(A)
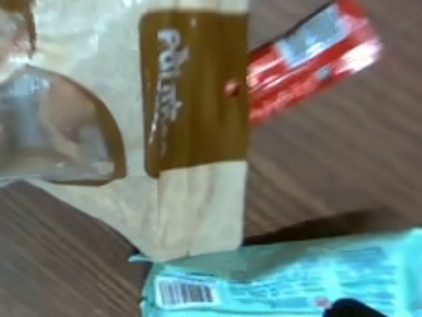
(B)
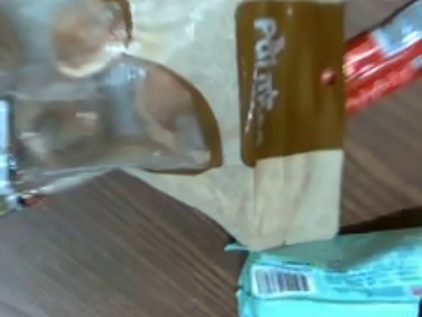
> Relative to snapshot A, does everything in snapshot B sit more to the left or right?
right
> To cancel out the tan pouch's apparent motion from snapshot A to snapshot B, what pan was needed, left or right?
right
